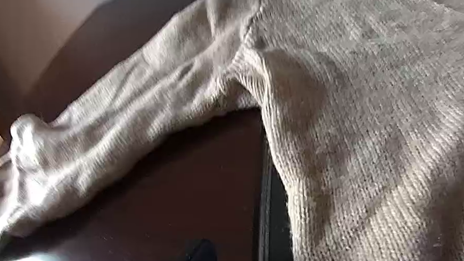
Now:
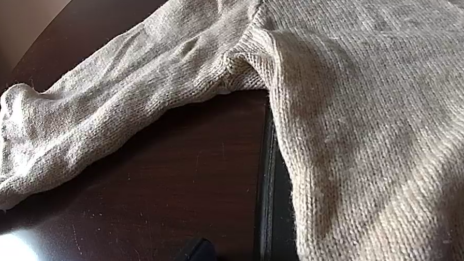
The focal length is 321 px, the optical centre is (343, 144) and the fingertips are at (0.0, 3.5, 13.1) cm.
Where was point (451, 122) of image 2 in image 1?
[441, 123]
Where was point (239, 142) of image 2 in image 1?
[237, 163]
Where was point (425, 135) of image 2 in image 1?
[415, 138]
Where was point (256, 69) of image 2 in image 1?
[248, 88]
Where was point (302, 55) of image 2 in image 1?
[291, 70]
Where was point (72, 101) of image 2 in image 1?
[79, 131]
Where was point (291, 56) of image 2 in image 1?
[281, 73]
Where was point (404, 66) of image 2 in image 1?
[392, 71]
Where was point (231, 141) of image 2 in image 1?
[229, 162]
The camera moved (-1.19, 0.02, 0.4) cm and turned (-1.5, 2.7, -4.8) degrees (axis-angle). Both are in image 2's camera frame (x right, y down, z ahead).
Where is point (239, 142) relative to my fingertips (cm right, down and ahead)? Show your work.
Match in image 1: (237, 163)
Lens distortion: small
With the camera's turn undone = (237, 163) rotated by (1.5, -2.7, 4.8) degrees = (219, 145)
Disparity in x = 219 - 239 = -20 px
Pixels from centre = 219 - 343 = -124 px
Depth = (focal length * move right - pixels from centre * move ahead) / disparity = (321 * (-1.19) - (-124) * 0.4) / (-20) = (-381.99 - (-49.6)) / (-20) = -332.39 / (-20) = 16.6 cm
Right of the camera ~ -5.6 cm
Down from the camera ~ -0.1 cm
Offset = (right, down, depth) - fingertips = (-5.6, -0.1, 16.6) - (0.0, 3.5, 13.1) = (-5.6, -3.6, 3.5) cm
Is that point where the fingertips would close? no
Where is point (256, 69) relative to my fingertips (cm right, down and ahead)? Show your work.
Match in image 1: (248, 88)
Lens distortion: small
With the camera's turn undone = (248, 88) rotated by (1.5, -2.7, 4.8) degrees = (236, 70)
Disparity in x = 236 - 256 = -20 px
Pixels from centre = 236 - 343 = -107 px
Depth = (focal length * move right - pixels from centre * move ahead) / disparity = (321 * (-1.19) - (-107) * 0.4) / (-20) = (-381.99 - (-42.8)) / (-20) = -339.19 / (-20) = 17.0 cm
Right of the camera ~ -4.8 cm
Down from the camera ~ -4.2 cm
Offset = (right, down, depth) - fingertips = (-4.8, -4.2, 17.0) - (0.0, 3.5, 13.1) = (-4.8, -7.7, 3.9) cm
Is that point where the fingertips would close? no
